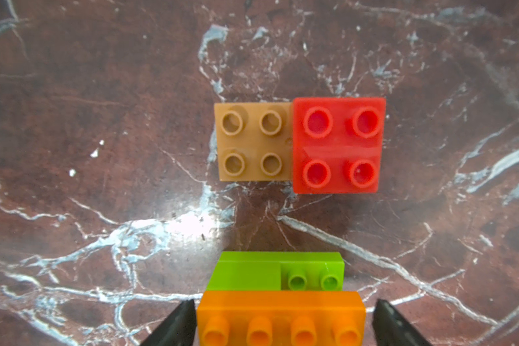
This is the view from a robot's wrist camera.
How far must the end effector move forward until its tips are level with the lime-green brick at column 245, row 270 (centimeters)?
1.2 cm
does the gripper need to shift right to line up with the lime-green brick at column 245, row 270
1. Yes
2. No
2
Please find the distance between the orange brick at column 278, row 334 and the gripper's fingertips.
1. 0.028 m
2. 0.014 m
2
